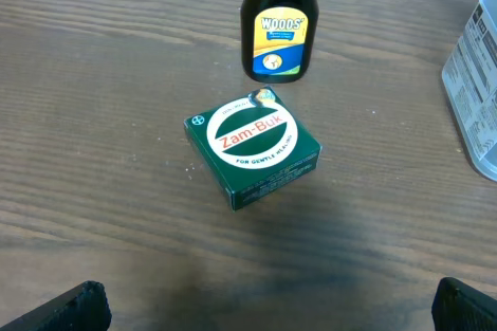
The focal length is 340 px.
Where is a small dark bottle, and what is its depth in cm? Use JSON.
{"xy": [279, 7], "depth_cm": 21.9}
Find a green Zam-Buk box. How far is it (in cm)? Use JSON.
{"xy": [256, 145], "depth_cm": 21.0}
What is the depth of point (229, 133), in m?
0.214
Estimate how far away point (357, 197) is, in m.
0.222
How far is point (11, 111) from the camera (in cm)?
25.0
